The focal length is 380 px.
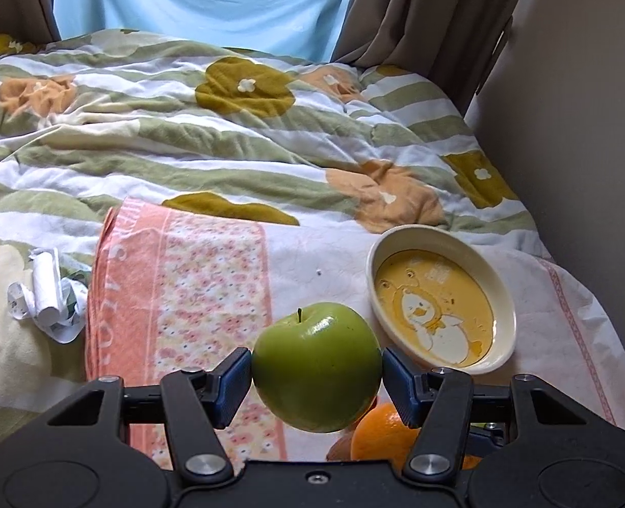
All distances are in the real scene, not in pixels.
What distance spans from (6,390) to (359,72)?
1.37 meters

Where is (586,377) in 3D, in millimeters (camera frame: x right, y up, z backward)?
(391, -172, -417)

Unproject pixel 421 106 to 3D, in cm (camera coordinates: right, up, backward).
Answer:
(34.6, 47.5, -112.0)

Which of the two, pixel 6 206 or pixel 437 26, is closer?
pixel 6 206

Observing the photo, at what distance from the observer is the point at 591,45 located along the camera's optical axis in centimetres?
82.6

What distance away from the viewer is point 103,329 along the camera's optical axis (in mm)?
296

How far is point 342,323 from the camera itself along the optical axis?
137mm

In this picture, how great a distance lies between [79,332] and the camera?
459 mm

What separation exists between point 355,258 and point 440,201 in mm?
506

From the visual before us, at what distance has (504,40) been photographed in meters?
1.19

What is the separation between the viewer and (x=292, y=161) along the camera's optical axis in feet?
2.74

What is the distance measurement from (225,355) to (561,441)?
29.9 cm

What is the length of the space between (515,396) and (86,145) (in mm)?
861

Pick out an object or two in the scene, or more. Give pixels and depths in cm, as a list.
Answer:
- orange [383,433]: 18.0 cm
- pink floral cloth [202,282]: 36.5 cm
- green apple [317,366]: 12.8 cm
- flowered quilt [171,134]: 75.9 cm
- crumpled white wrapper [49,295]: 45.0 cm

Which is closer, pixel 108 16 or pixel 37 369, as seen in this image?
pixel 37 369

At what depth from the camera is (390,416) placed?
18.7 cm

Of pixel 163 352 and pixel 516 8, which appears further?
pixel 516 8

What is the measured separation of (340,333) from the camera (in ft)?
0.44
